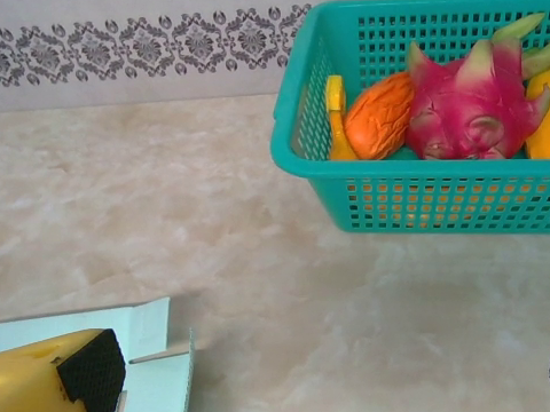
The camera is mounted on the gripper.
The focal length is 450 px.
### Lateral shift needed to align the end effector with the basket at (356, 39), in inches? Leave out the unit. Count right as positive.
+1

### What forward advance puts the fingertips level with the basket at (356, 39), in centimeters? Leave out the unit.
42

